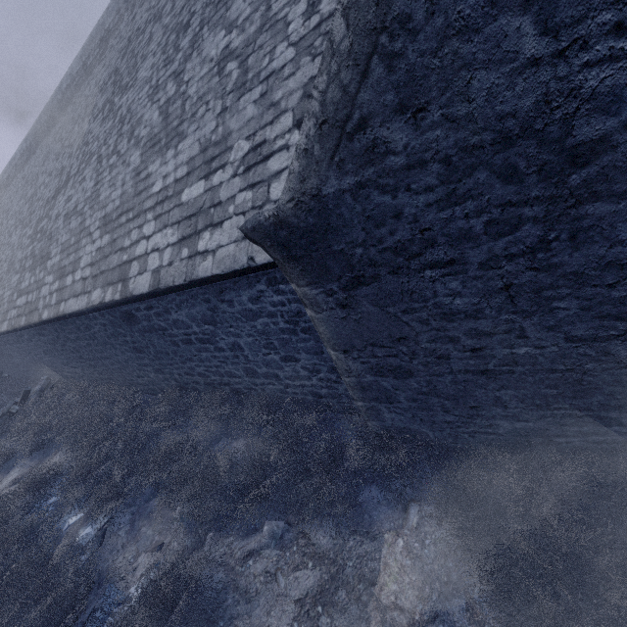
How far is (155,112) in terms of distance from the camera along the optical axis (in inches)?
222

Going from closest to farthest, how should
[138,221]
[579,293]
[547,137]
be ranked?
[547,137] → [579,293] → [138,221]

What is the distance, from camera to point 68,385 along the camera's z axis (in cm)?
1098

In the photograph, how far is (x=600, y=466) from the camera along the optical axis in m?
2.82

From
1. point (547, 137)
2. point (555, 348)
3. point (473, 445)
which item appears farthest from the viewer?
point (473, 445)

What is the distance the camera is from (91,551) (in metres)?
4.67

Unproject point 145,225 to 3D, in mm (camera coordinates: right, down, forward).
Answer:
(-2763, -1442, 5156)

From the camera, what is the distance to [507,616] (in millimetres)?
2293

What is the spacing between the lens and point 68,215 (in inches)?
311

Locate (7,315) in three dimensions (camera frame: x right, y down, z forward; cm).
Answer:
(-999, 8, 1023)

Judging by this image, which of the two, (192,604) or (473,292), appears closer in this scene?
(473,292)

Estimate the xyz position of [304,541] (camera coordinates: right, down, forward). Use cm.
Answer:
(-11, 258, 355)

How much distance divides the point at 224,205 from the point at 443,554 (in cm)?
436

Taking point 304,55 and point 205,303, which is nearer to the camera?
point 304,55

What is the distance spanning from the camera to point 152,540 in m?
4.51

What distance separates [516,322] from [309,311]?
1.78 metres

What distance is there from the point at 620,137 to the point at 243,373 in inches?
202

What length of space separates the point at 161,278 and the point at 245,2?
13.2ft

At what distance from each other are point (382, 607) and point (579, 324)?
9.62 feet

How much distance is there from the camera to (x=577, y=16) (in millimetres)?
1389

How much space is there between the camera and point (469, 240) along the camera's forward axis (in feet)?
7.02

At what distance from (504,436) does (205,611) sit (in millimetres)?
3698

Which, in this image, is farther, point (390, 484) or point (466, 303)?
point (390, 484)
